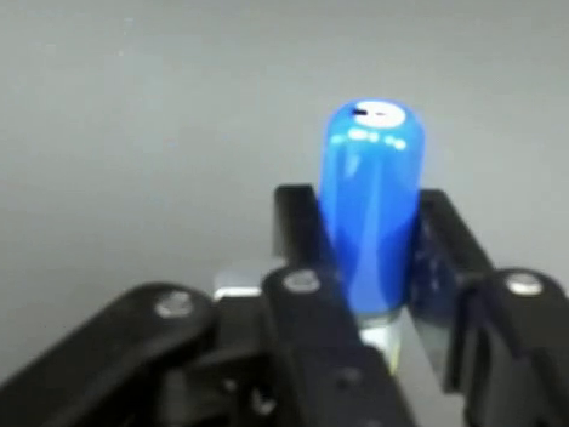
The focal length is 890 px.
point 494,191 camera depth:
37.0 centimeters.
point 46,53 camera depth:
35.4 centimeters.
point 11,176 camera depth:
34.9 centimeters.
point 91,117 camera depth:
35.5 centimeters.
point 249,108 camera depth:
36.2 centimeters.
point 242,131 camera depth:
36.1 centimeters.
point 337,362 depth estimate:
10.4 centimeters.
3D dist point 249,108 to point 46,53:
8.6 centimeters.
